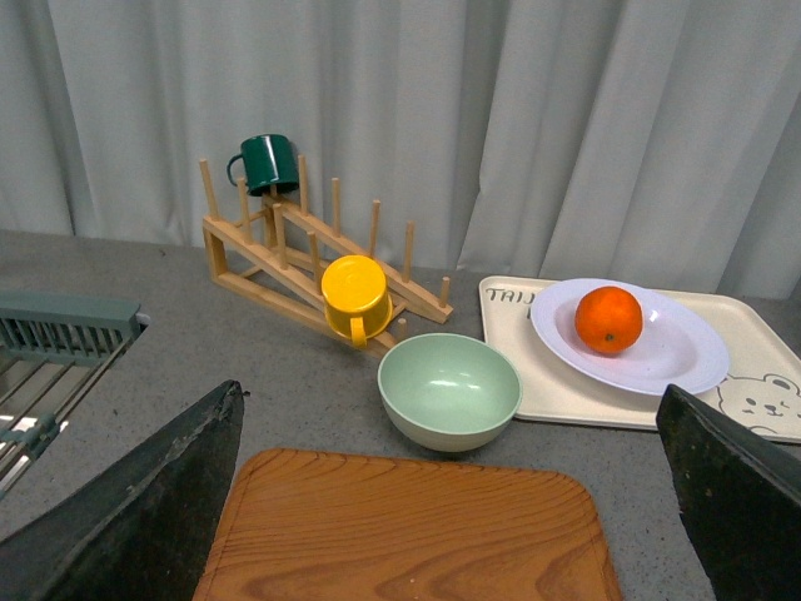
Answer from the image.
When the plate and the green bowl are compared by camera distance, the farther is the plate.
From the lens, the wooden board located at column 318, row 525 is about 0.386 m away.
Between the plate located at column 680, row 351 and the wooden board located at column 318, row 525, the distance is 0.488 m.
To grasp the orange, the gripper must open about 0.072 m.
